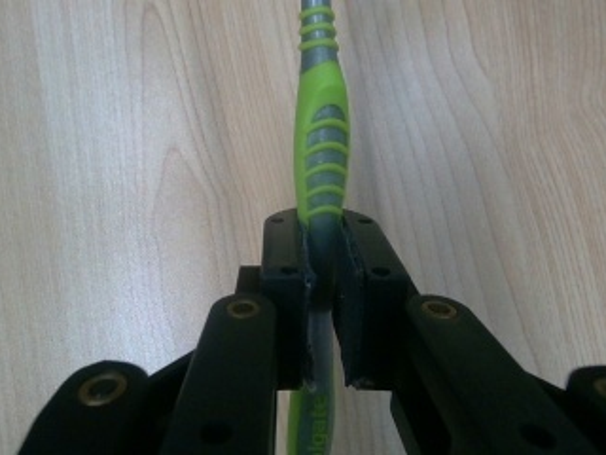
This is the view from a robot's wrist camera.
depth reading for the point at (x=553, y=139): 17.3 cm
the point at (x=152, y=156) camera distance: 15.7 cm
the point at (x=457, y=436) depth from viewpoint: 5.4 cm
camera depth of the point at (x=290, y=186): 16.1 cm
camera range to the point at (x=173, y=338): 15.3 cm
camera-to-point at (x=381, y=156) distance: 16.6 cm
